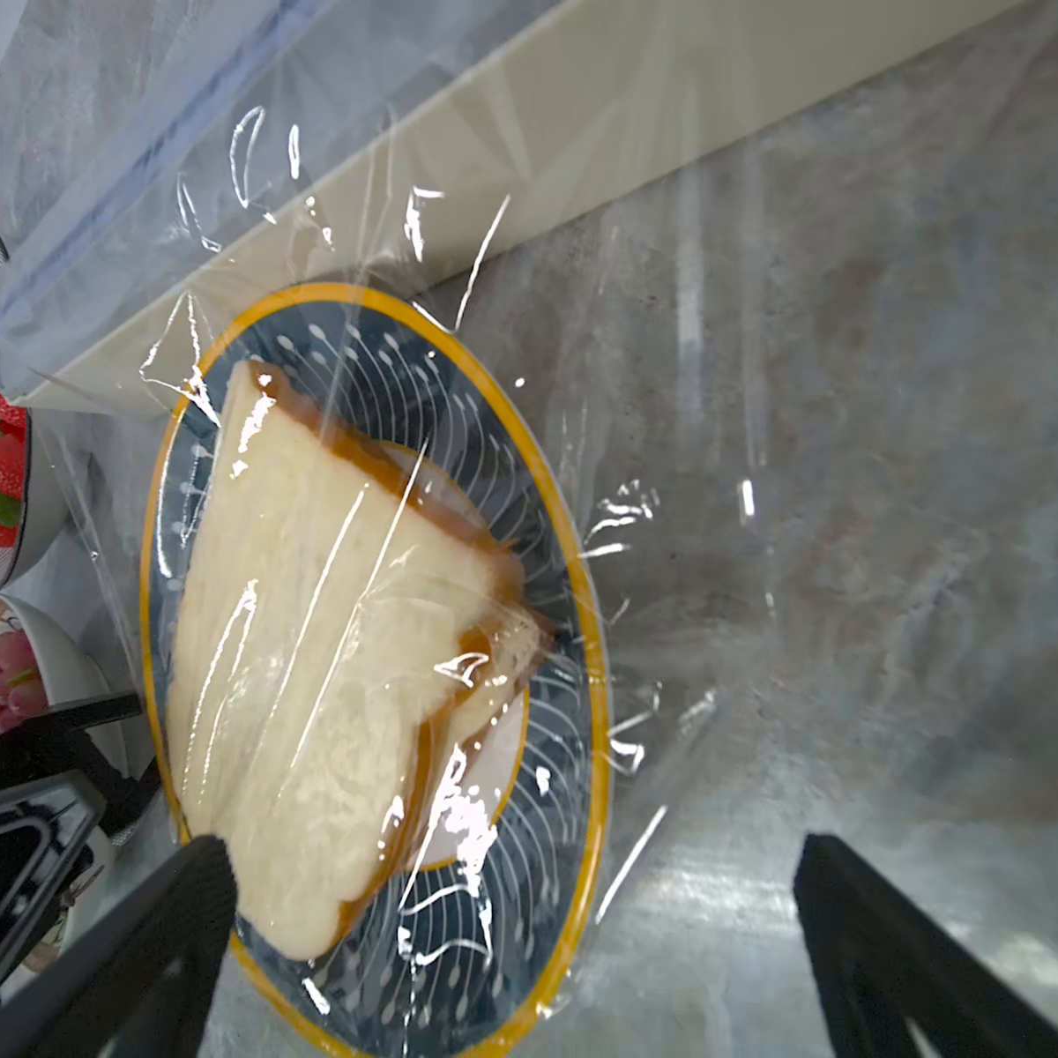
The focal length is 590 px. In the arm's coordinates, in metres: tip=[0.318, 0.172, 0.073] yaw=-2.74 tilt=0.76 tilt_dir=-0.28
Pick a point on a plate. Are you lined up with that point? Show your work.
Plate: pixel (442, 975)
Spot straight below the gripper: (680, 748)
Offset right in the picture ≈ -0.058 m
Offset up in the picture ≈ -0.065 m
Picture right, in the arm's axes = (cos(yaw), sin(yaw)) = (cos(-2.74), sin(-2.74)) = (-0.920, -0.391)
Picture up, in the arm's axes = (-sin(yaw), cos(yaw)) = (0.391, -0.920)
Move = offset right × picture right + offset up × picture up = -0.058 × (-0.920, -0.391) + (-0.065) × (0.391, -0.920) = (0.028, 0.082) m
New position = tip + move = (0.318, 0.172) + (0.028, 0.082) = (0.346, 0.254) m
Distance to move = √(0.028² + 0.082²) = 0.087 m
Lined up (within 0.02 m)? 0.087 ≥ 0.02, so no
